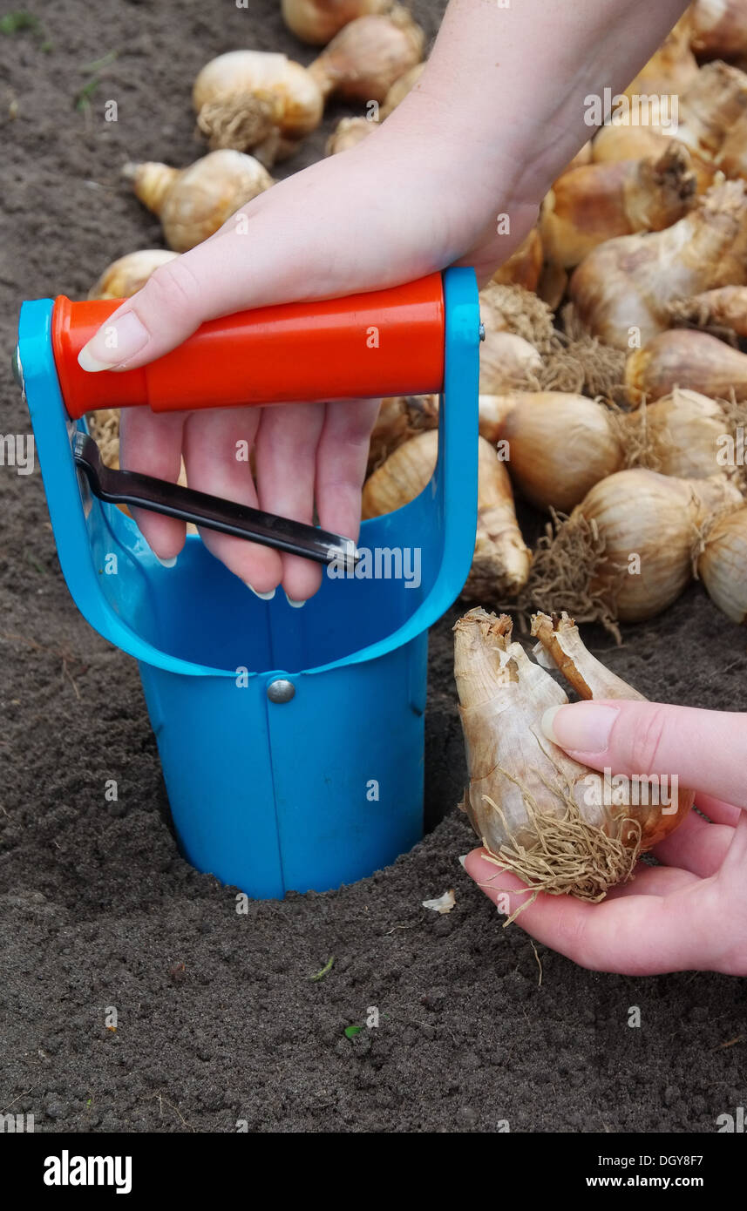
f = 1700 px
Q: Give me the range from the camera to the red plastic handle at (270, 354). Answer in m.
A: 0.471 metres
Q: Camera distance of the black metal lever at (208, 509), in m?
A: 0.516 metres
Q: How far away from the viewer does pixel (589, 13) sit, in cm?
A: 49.5 centimetres
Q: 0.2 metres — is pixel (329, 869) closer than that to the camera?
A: no
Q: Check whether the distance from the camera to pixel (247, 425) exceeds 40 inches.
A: no
